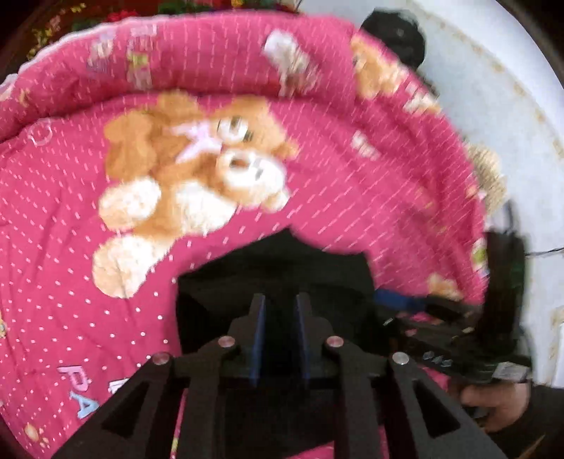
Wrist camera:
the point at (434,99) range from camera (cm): 29.3
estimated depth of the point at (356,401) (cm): 4.8
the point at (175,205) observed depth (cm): 19.0
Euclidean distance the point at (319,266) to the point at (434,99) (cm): 44.8
